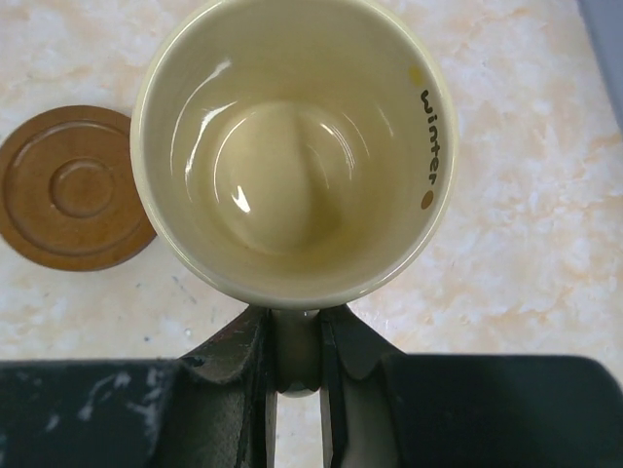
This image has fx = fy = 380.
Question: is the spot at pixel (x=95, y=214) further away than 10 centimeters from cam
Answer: Yes

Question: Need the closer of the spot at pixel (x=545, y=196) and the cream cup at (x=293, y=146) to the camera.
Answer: The cream cup at (x=293, y=146)

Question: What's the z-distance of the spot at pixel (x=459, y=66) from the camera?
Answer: 30.6 centimeters

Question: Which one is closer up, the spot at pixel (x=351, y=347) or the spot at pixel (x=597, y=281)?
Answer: The spot at pixel (x=351, y=347)

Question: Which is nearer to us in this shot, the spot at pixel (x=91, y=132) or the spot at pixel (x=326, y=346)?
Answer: The spot at pixel (x=326, y=346)

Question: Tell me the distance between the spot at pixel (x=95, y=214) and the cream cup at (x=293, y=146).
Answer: 16.5 centimeters

